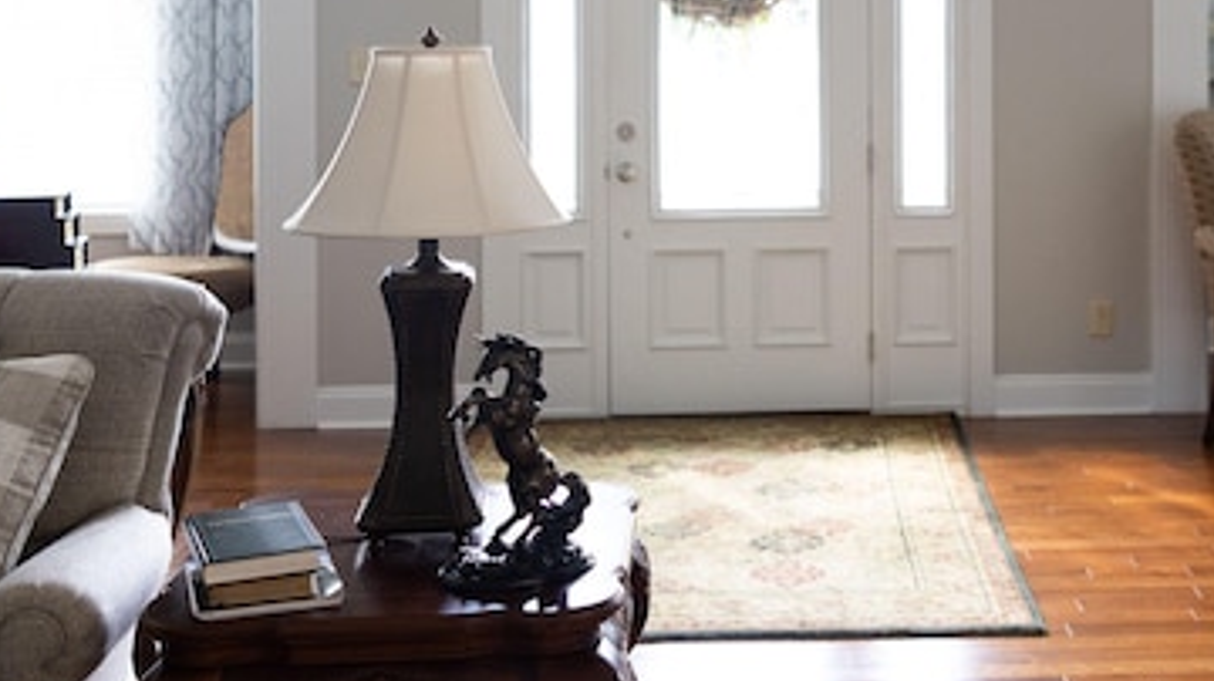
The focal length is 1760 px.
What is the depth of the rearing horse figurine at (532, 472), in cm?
221.5
